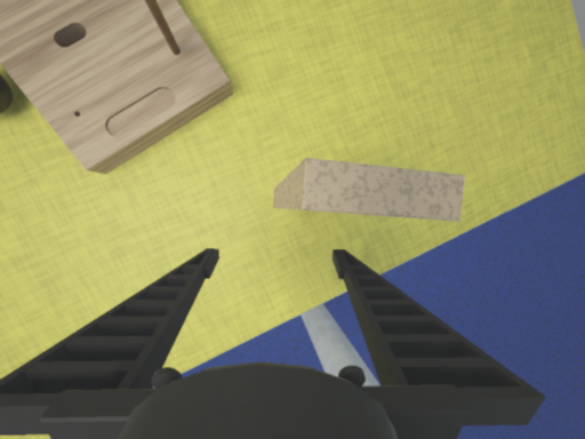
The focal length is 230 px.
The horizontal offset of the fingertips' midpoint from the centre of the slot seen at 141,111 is 140 millimeters.
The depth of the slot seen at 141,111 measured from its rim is 3 millimeters.
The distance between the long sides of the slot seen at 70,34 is 13 millimeters.
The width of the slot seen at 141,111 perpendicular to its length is 18 millimeters.
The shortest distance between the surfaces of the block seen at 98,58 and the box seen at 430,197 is 92 millimeters.
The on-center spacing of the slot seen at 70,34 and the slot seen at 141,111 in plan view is 70 millimeters.
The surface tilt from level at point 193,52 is 0°.
